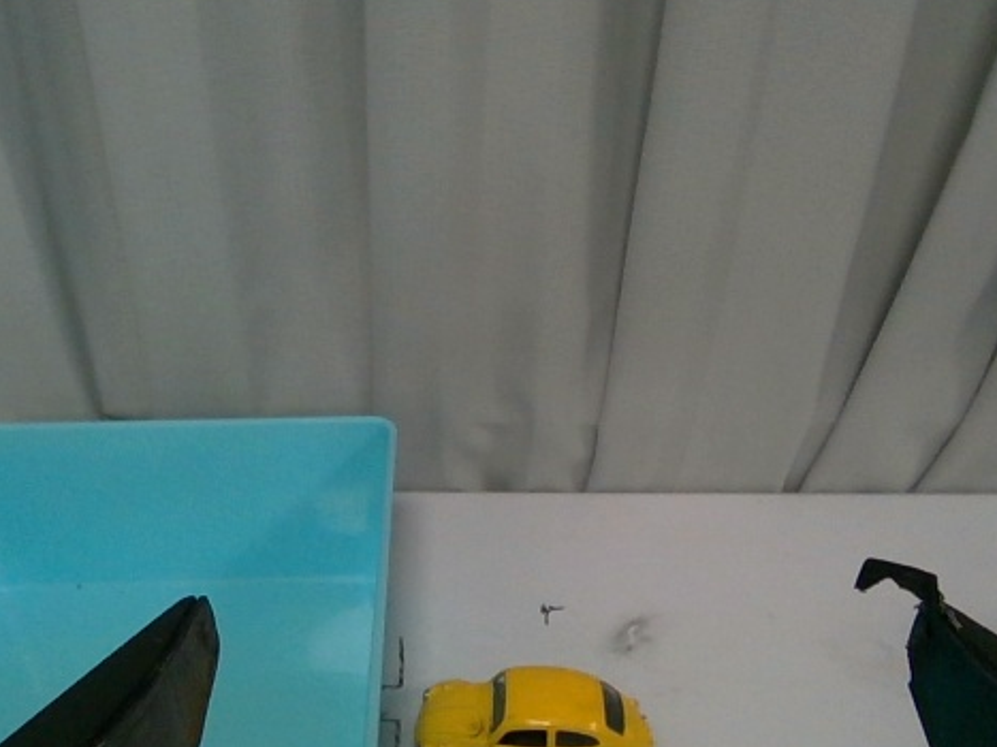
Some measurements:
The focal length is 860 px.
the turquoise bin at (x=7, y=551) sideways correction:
left: 261 millimeters
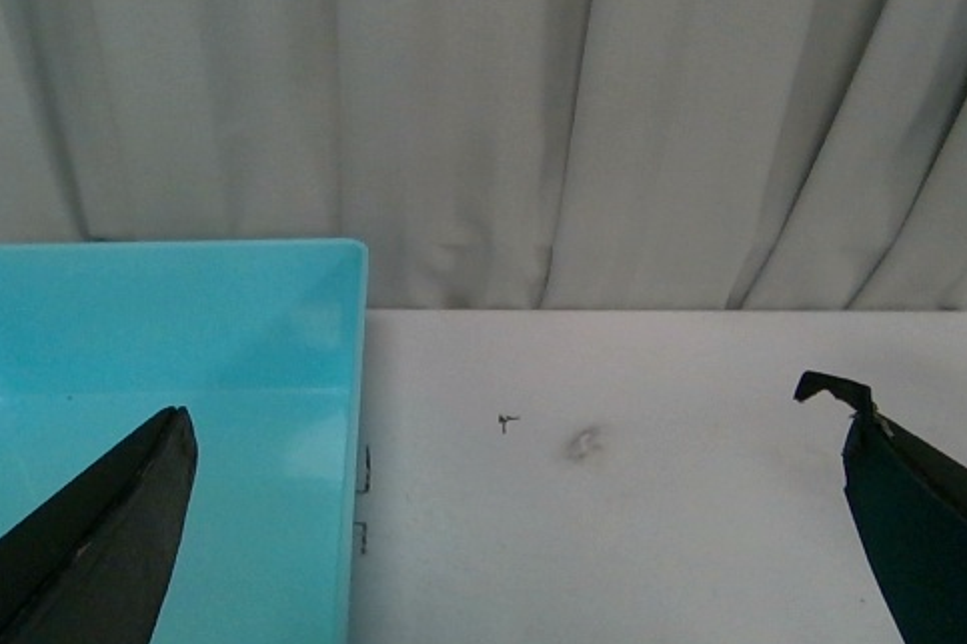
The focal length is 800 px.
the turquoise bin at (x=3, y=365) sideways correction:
left: 260 millimeters
